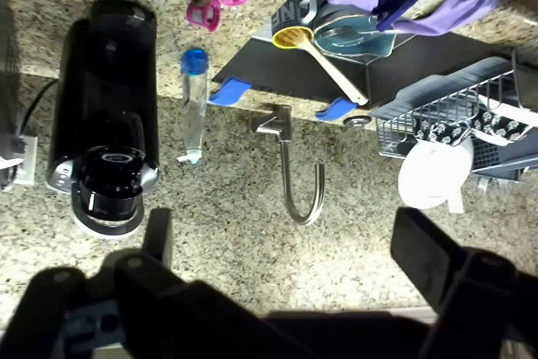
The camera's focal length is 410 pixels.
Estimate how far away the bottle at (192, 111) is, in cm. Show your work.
True size ≈ 24.7 cm
Opposite edges: (191, 162), (195, 48)
Size in pixels = sqrt((195 - 191)^2 + (162 - 48)^2) = 114 px
Distance from the camera = focal length * true size / size in pixels = 410 * 24.7 / 114 = 88.8 cm
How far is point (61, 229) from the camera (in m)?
0.946
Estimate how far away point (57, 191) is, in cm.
95.9
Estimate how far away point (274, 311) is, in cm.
111.8
